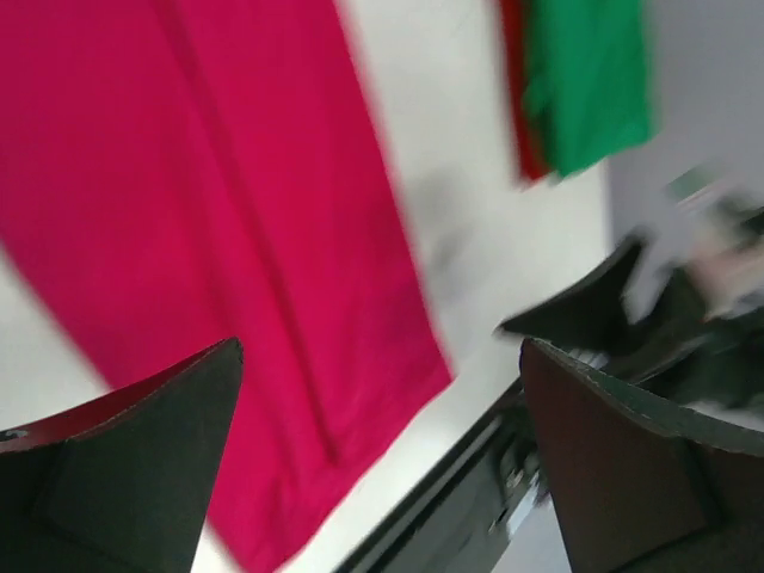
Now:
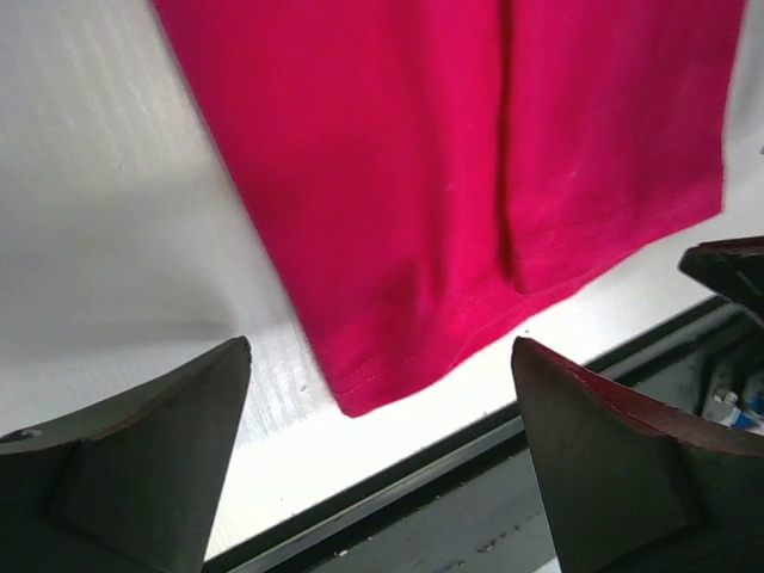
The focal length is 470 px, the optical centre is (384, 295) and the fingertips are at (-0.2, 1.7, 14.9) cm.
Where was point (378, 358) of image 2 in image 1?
[268, 544]
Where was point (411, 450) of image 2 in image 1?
out of view
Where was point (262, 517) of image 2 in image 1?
out of view
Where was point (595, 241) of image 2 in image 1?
[383, 424]
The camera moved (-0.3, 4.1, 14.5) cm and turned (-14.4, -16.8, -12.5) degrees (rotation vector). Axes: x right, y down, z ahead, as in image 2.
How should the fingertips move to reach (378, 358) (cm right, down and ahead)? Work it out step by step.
In image 1: (268, 544)
Lens distortion: small, but the point shifts too little to triangulate reliably
Depth ≈ 17.7 cm
Right of the camera = (x − centre x) × depth / focal length = (378 − 384) × 17.7 / 470 = -0.2 cm
Down from the camera = (y − centre y) × depth / focal length = (358 − 295) × 17.7 / 470 = 2.4 cm
Offset = (right, down, depth) − fingertips = (-0.2, 2.4, 17.7) − (-0.2, 1.7, 14.9) = (0.0, 0.7, 2.8) cm
If I closed now, would that point be between the fingertips? no
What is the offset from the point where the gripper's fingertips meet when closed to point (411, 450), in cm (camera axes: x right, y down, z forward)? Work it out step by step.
In image 1: out of view, so can't triangulate
Depth ≈ 21.7 cm
Right of the camera = (x − centre x) × depth / focal length = (411 − 384) × 21.7 / 470 = 1.2 cm
Down from the camera = (y − centre y) × depth / focal length = (450 − 295) × 21.7 / 470 = 7.2 cm
Offset = (right, down, depth) − fingertips = (1.2, 7.2, 21.7) − (-0.2, 1.7, 14.9) = (1.4, 5.5, 6.8) cm
If I closed now, would that point be between the fingertips? no
